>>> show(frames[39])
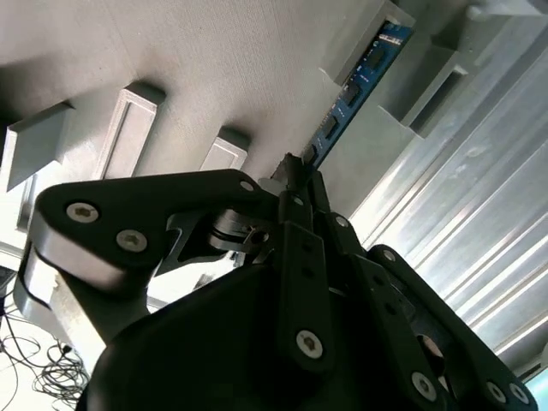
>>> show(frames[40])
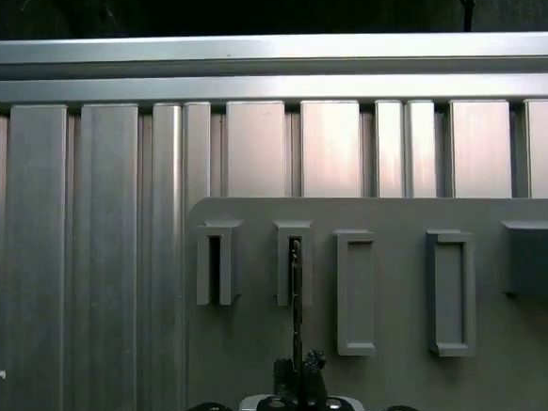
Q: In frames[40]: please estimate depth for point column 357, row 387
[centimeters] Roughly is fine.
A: 19 cm
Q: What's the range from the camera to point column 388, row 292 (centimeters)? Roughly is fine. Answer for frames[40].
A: 19 cm
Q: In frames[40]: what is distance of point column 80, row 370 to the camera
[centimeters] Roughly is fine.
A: 19 cm
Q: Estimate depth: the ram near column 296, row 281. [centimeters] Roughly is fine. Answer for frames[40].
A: 16 cm
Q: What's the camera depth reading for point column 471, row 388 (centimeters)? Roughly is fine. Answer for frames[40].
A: 19 cm
